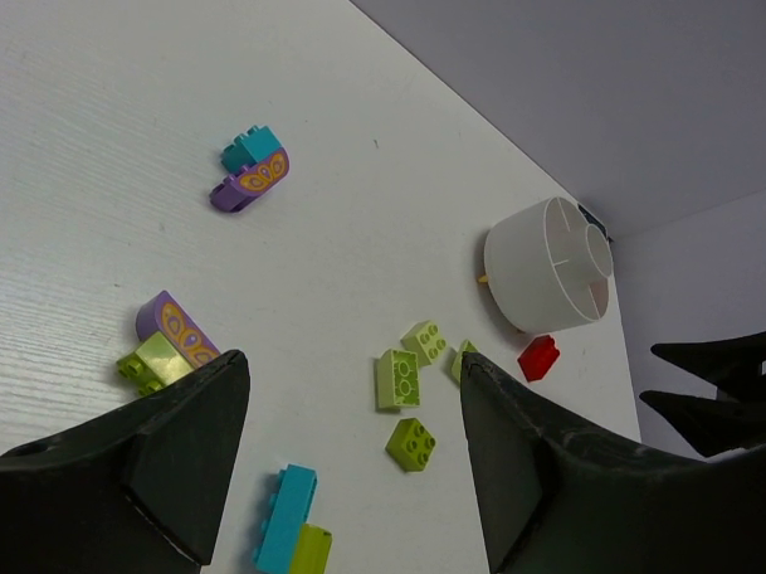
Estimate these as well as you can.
Input: Measured horizontally, which is nearer the right border of the photo: the lime brick near <411, 446> or the purple brick near <242, 188>?
1) the lime brick 2) the purple brick
Output: 1) the lime brick
Input: Suppose each object is pasted where the other one was. Is the purple brick near <242, 188> now to the right or left of the lime brick near <411, 446>?
1) left 2) right
Output: 2) right
